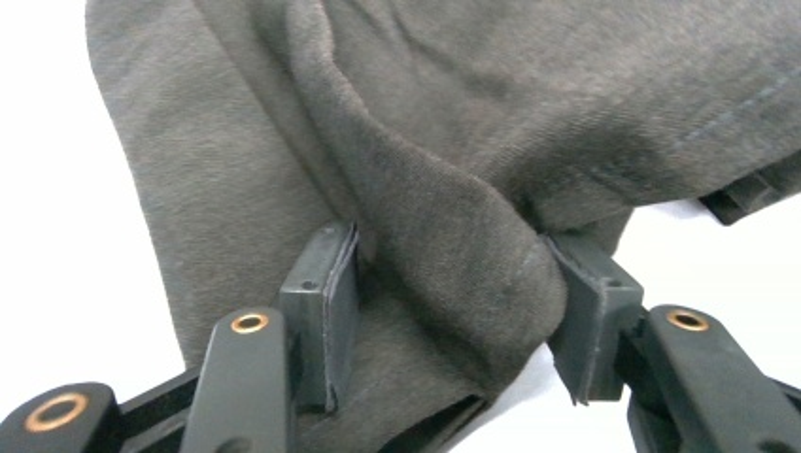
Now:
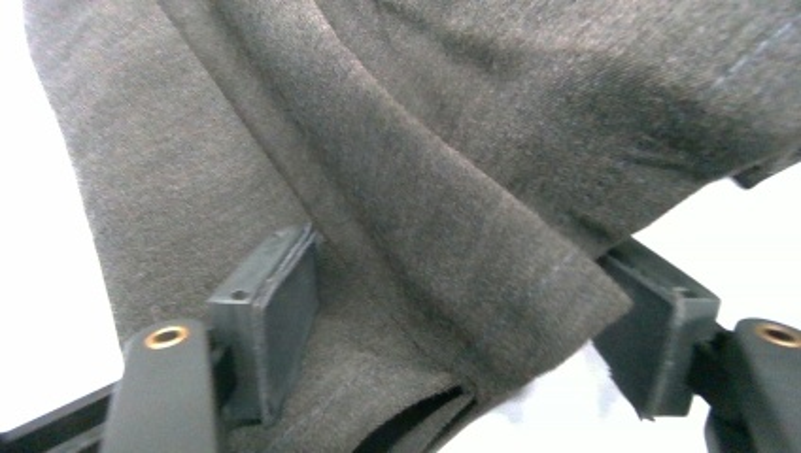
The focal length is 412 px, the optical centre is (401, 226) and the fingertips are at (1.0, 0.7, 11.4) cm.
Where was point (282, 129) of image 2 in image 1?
[316, 145]
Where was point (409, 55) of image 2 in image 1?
[434, 88]
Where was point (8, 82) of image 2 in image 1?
[64, 89]
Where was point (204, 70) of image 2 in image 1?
[246, 85]
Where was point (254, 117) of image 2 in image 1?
[291, 134]
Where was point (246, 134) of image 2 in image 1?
[282, 144]
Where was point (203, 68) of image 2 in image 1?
[245, 84]
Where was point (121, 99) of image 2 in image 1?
[172, 109]
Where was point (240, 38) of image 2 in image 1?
[283, 65]
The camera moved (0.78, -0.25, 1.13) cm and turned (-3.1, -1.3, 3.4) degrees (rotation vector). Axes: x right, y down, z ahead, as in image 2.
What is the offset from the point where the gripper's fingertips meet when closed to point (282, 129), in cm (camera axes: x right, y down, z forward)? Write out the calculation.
In image 1: (316, 145)
Lens distortion: small
Corrected for the turn = (316, 145) rotated by (3.1, 1.3, -3.4) degrees = (319, 127)
Disparity in x = 319 − 282 = 37 px
Pixels from centre = 319 − 401 = -82 px
Depth = (focal length × move right − pixels from centre × move ahead) / disparity = (412 × 0.78 − (-82) × 1.13) / 37 = (321.36 − (-92.66)) / 37 = 414.02 / 37 = 11.2 cm
Right of the camera = (x − centre x) × depth / focal length = (282 − 401) × 11.2 / 412 = -3.2 cm
Down from the camera = (y − centre y) × depth / focal length = (129 − 226) × 11.2 / 412 = -2.6 cm
Offset = (right, down, depth) − fingertips = (-3.2, -2.6, 11.2) − (1.0, 0.7, 11.4) = (-4.2, -3.3, -0.2) cm
Between the fingers? no
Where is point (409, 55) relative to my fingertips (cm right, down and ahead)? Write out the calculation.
In image 1: (434, 88)
Lens distortion: small
Corrected for the turn = (434, 88) rotated by (3.1, 1.3, -3.4) degrees = (435, 60)
Disparity in x = 435 − 409 = 26 px
Pixels from centre = 435 − 401 = 34 px
Depth = (focal length × move right − pixels from centre × move ahead) / disparity = (412 × 0.78 − 34 × 1.13) / 26 = (321.36 − 38.42) / 26 = 282.94 / 26 = 10.9 cm
Right of the camera = (x − centre x) × depth / focal length = (409 − 401) × 10.9 / 412 = 0.2 cm
Down from the camera = (y − centre y) × depth / focal length = (55 − 226) × 10.9 / 412 = -4.5 cm
Offset = (right, down, depth) − fingertips = (0.2, -4.5, 10.9) − (1.0, 0.7, 11.4) = (-0.8, -5.2, -0.5) cm
Between the fingers? no
